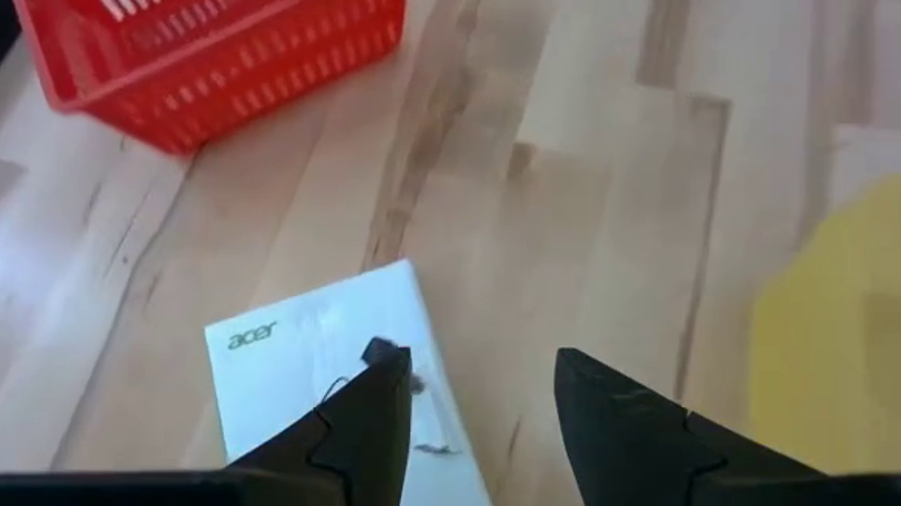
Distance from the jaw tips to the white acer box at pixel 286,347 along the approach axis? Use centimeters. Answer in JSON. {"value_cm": 7.0}
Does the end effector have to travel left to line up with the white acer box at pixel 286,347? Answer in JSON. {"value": true}
